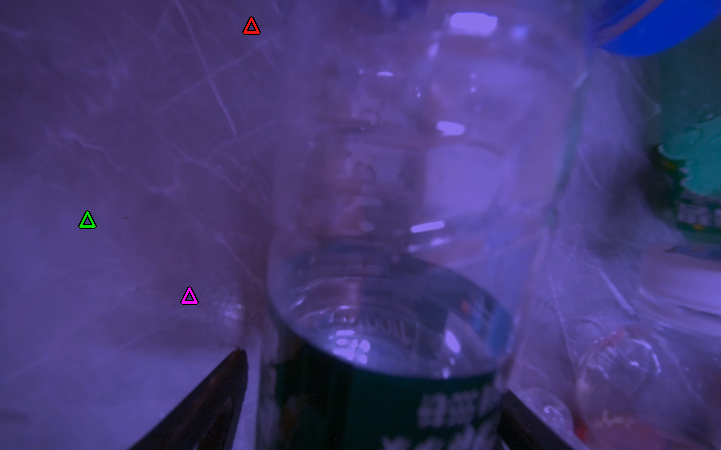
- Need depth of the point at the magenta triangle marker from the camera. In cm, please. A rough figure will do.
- 10 cm
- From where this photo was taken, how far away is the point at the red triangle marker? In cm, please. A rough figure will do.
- 9 cm
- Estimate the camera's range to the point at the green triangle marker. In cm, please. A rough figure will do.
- 9 cm
